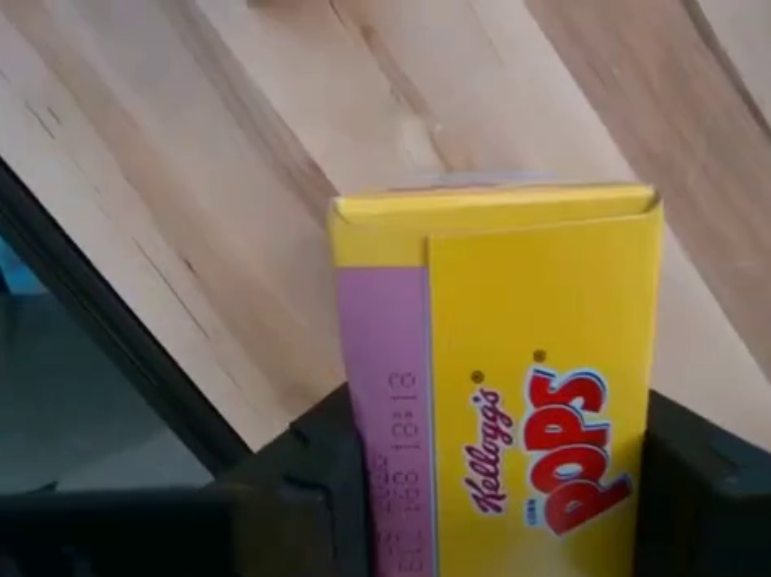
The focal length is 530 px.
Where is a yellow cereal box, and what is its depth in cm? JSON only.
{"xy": [496, 281], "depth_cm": 6.6}
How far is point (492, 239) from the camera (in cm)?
6.5
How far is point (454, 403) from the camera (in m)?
0.070
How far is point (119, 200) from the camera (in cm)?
19.6
